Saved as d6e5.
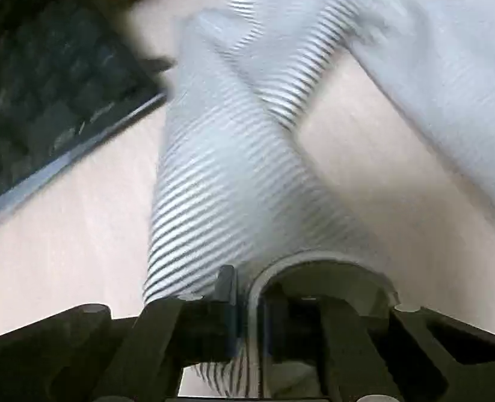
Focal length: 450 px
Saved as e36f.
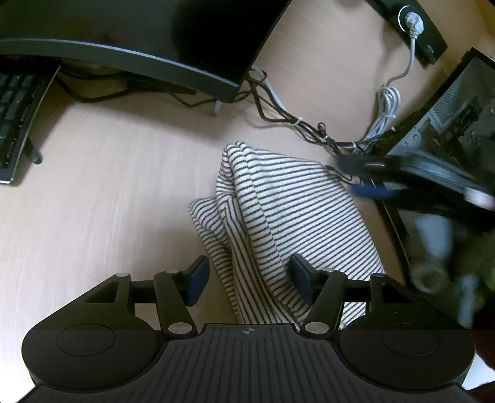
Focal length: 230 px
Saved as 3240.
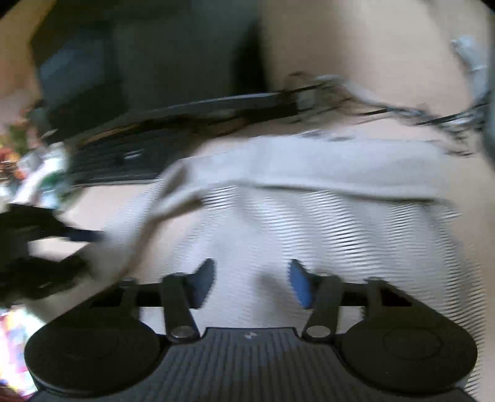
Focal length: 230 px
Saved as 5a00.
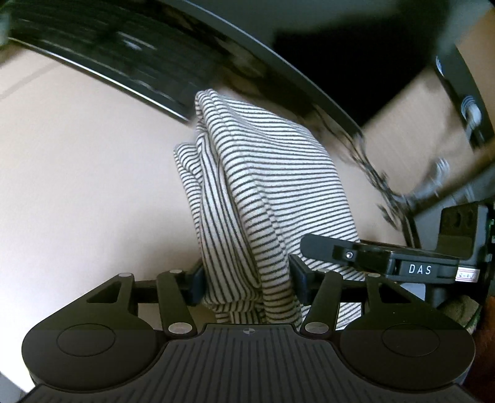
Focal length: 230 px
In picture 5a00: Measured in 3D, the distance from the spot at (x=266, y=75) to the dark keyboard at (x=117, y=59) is 0.265 m.
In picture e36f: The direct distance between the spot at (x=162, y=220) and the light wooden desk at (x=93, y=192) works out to 0.068 m.
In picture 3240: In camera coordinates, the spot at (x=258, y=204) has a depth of 0.243 m.
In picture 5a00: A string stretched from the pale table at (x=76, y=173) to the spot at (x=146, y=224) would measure 0.067 m.
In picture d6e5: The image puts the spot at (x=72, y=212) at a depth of 0.221 m.
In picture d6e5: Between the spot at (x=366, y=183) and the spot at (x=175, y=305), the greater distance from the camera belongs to the spot at (x=366, y=183).
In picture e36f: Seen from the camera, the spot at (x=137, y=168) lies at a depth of 0.203 m.
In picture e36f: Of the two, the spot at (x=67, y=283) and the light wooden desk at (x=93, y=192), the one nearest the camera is the spot at (x=67, y=283).
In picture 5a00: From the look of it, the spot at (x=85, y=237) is 0.121 m from the camera.
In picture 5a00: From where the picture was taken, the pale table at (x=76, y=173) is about 0.133 m away.
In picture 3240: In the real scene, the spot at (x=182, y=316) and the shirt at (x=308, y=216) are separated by 0.176 m, point to point.
